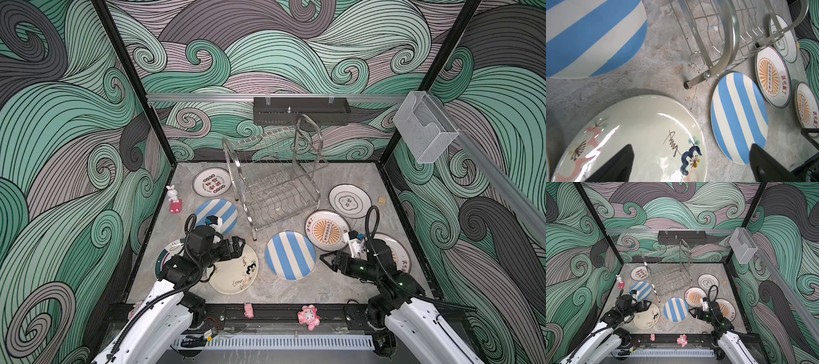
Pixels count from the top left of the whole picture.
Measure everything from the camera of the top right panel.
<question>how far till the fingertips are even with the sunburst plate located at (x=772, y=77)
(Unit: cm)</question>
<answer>That'd be 31.7 cm.</answer>
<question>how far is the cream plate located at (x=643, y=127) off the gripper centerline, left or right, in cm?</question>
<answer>About 7.4 cm to the left.</answer>
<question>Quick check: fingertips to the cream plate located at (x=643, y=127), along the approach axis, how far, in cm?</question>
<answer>Looks like 7.7 cm.</answer>
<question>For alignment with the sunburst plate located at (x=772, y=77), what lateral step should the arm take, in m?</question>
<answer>For the sunburst plate located at (x=772, y=77): 0.287 m to the right.</answer>
